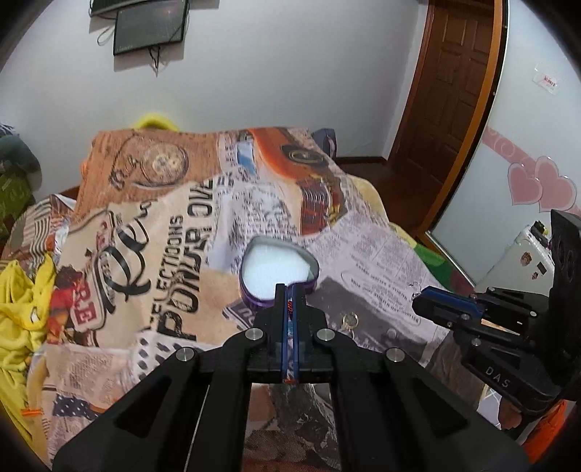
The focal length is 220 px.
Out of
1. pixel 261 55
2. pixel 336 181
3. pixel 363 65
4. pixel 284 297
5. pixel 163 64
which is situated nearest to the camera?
pixel 284 297

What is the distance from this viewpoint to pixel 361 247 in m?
0.350

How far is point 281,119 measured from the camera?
139.5 centimetres

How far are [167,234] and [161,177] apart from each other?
0.773 ft

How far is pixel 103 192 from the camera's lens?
0.374 metres

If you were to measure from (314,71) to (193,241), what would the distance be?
1.477 metres

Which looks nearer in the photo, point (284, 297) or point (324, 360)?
point (324, 360)

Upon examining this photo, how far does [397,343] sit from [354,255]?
15.4cm

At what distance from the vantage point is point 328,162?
67.4cm

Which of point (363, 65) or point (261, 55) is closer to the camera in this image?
point (261, 55)

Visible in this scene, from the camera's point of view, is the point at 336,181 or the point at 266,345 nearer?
the point at 266,345

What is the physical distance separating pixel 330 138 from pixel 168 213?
51.56 inches

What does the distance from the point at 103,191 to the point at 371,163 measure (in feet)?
7.328

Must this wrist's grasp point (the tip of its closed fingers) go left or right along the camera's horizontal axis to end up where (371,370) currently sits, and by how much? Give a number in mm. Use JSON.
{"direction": "right", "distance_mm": 27}

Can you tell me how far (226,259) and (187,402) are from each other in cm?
25.0

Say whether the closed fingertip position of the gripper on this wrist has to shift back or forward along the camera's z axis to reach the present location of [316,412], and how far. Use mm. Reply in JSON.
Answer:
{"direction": "forward", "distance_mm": 22}

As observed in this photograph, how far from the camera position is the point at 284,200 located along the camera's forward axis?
0.396m

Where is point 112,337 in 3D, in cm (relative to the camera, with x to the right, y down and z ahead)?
(-21.4, 12.4, 18.1)

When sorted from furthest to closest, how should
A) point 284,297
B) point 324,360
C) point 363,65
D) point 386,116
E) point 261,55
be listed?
1. point 386,116
2. point 363,65
3. point 261,55
4. point 284,297
5. point 324,360

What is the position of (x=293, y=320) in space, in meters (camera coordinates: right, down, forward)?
(0.001, 0.037, 0.092)

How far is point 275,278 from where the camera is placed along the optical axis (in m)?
0.266

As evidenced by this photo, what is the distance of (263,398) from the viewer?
151mm

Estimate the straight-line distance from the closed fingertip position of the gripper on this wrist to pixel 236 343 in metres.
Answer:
0.060

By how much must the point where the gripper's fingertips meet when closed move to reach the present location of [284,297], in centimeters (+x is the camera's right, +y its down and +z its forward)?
(-0.3, -0.4, -2.4)

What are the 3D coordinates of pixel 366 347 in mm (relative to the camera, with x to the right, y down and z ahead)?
(85, 129, 221)

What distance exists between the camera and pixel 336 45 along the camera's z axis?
1114mm

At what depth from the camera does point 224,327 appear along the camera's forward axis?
21.8 cm
